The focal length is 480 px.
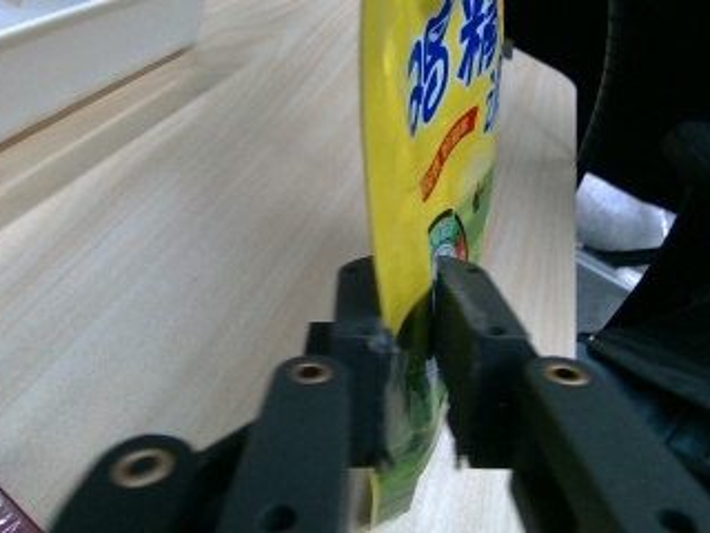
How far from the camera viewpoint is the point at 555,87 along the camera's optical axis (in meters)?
0.452

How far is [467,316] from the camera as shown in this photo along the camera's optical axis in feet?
0.257

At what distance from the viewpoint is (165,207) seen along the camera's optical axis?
0.682ft

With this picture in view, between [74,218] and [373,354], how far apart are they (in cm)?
16.2

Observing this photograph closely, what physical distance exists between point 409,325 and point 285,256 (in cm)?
13.1

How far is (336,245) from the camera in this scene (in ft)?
0.747

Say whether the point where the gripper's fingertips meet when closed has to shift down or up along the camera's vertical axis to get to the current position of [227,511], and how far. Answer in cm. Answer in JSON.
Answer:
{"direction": "down", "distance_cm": 1.7}

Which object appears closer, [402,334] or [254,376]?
[402,334]

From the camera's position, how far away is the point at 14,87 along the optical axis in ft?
0.587

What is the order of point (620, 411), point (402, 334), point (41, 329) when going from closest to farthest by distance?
point (620, 411) → point (402, 334) → point (41, 329)

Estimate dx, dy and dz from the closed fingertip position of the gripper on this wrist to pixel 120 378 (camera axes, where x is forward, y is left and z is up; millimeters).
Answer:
(45, 89, -29)

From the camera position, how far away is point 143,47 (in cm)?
23.8

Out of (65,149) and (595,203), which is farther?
(595,203)

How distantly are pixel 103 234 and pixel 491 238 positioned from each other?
0.193m

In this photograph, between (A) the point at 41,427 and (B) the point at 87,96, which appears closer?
(A) the point at 41,427

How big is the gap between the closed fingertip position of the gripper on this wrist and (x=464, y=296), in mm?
29

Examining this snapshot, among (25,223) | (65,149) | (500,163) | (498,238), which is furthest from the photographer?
(500,163)

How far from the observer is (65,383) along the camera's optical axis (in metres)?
0.152

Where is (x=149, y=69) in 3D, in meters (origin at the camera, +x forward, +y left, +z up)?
(0.261, 0.111, 0.106)

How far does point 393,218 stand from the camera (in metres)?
0.080

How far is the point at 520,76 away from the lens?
43.9 cm

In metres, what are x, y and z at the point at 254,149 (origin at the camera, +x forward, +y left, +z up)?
(0.250, 0.052, 0.060)

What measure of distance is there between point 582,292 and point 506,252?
3.875 feet

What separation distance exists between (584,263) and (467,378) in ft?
4.853

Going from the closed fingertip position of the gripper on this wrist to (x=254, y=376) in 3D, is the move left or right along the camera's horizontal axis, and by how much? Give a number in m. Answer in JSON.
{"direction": "left", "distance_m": 0.049}

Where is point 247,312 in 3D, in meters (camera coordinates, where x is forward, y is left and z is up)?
(0.190, 0.042, -0.018)

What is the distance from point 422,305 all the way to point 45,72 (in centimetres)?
18.4
